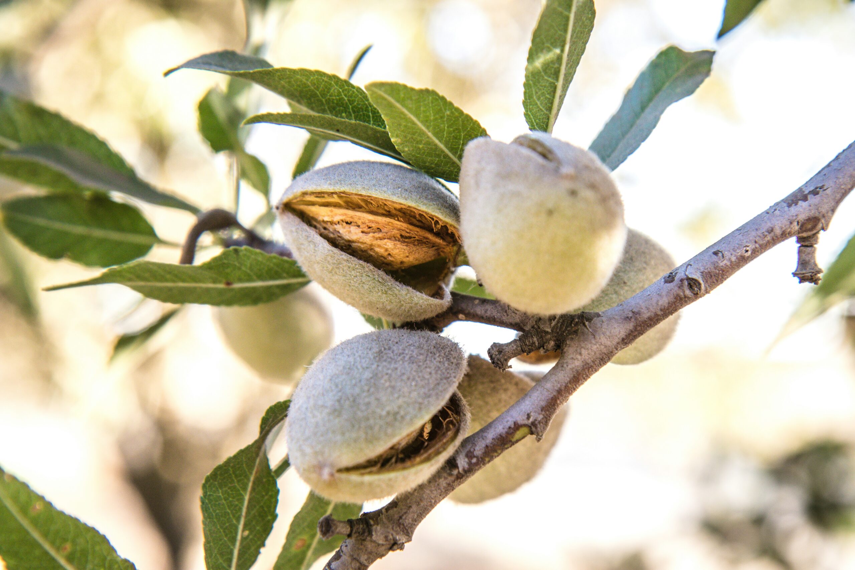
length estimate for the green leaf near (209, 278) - 52 mm
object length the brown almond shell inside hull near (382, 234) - 31 mm
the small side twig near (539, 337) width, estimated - 5 mm
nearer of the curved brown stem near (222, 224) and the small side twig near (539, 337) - the small side twig
